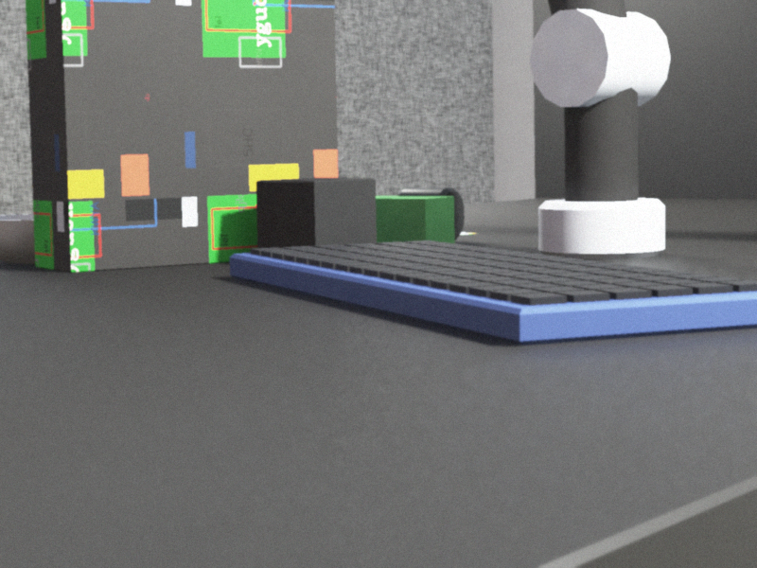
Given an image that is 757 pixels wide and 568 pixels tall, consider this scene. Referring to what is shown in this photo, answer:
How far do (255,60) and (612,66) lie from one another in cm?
22.8

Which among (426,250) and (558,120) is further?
(558,120)

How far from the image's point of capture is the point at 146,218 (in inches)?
41.42

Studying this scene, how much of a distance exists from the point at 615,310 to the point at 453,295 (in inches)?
2.90

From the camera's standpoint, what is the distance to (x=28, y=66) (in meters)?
1.062

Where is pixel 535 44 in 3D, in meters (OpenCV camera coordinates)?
(0.099, -0.151, 1.069)

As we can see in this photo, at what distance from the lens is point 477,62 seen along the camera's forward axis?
5095 millimetres

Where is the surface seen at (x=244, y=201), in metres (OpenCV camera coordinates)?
(-0.086, -0.053, 1.089)

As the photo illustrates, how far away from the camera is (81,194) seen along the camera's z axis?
102.8 centimetres

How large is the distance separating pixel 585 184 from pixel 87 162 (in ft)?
1.012

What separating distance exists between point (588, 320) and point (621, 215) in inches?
16.02

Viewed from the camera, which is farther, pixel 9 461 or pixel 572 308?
pixel 572 308

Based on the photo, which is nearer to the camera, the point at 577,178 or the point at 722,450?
the point at 722,450

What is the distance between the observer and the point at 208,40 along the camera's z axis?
3.503 feet

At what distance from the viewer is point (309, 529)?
0.349 meters

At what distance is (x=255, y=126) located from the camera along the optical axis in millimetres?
1090

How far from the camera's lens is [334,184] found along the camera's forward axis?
1035 millimetres
